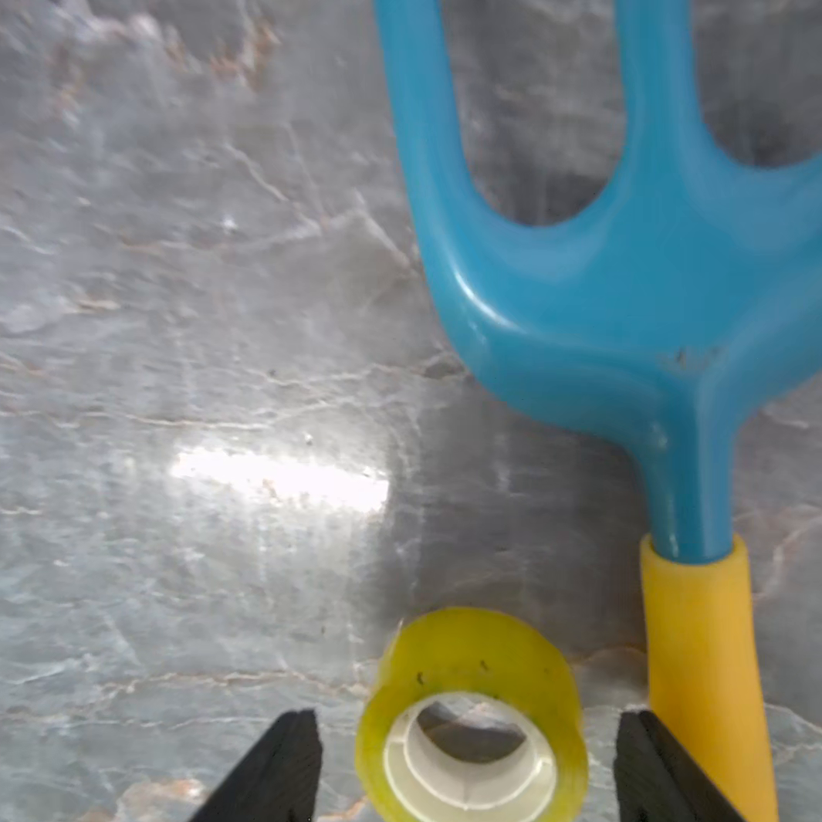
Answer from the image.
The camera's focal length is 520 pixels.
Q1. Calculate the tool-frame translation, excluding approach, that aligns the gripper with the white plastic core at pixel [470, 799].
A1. Right 0.2 centimetres, down 2.7 centimetres

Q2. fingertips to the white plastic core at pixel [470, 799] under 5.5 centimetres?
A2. Yes

